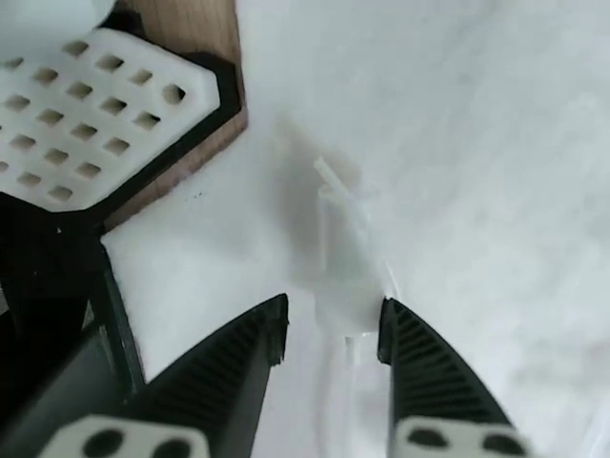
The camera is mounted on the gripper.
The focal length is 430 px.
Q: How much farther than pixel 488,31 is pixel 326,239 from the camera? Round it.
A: 0.03 meters
